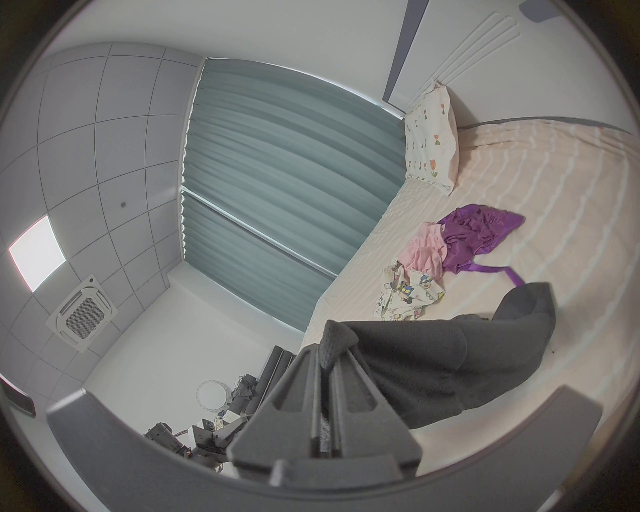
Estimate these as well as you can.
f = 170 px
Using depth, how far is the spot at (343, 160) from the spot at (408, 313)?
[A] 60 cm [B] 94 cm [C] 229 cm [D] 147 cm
[D]

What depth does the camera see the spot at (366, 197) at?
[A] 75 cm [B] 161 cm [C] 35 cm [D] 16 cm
[B]

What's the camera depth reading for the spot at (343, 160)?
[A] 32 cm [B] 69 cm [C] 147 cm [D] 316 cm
[C]

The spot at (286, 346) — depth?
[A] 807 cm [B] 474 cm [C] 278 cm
[C]

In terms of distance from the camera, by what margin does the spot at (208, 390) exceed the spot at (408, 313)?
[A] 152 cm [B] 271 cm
[A]

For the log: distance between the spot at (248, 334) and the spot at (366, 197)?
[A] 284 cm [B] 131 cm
[A]

